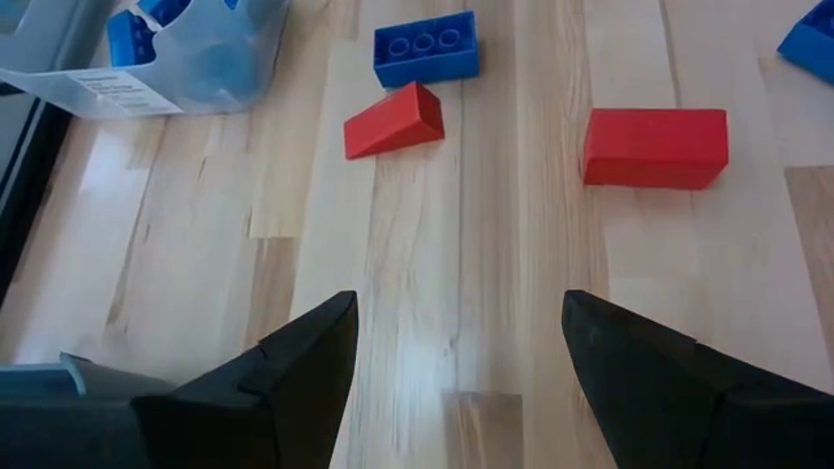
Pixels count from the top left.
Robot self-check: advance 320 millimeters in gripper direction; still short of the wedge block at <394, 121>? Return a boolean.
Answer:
false
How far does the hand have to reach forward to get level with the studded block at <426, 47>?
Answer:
186 millimeters
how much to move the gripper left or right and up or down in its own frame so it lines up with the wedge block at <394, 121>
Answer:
27 millimeters left / 35 millimeters up
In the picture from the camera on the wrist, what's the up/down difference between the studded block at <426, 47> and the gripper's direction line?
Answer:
78 millimeters up
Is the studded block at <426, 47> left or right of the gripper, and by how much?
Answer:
7 millimeters left
